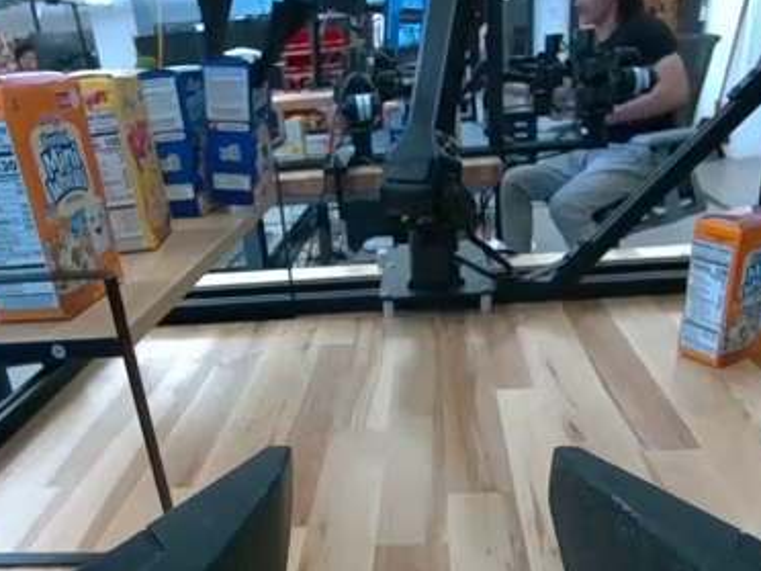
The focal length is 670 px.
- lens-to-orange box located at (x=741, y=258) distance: 20.3 inches
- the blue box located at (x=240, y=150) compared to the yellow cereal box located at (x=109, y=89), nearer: the yellow cereal box
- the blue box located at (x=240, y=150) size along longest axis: 4.8 inches
